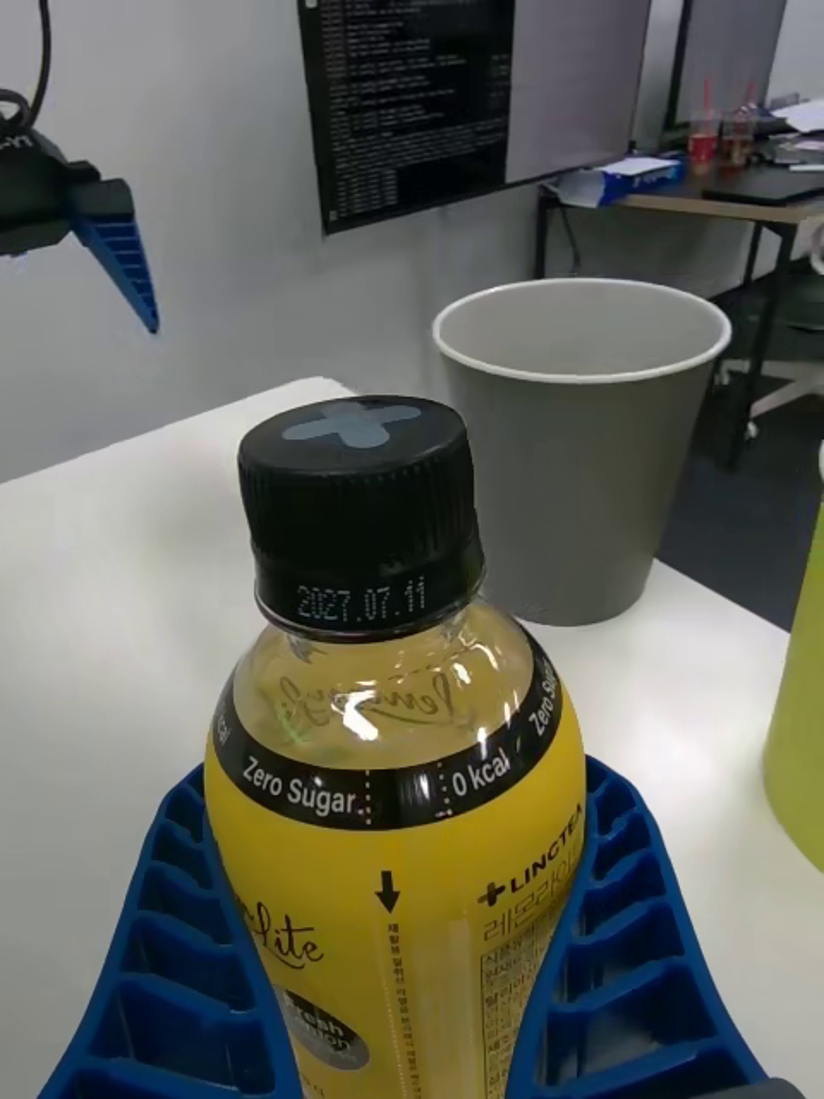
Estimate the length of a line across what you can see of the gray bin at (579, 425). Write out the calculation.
Real span ≈ 27.5 cm
Edge pixels: (571, 278), (636, 599)
Apparent span = √((636 - 571)² + (599 - 278)²) = 328 px
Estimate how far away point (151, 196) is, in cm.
153.9
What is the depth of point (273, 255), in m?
1.79
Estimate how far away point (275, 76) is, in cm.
158.8
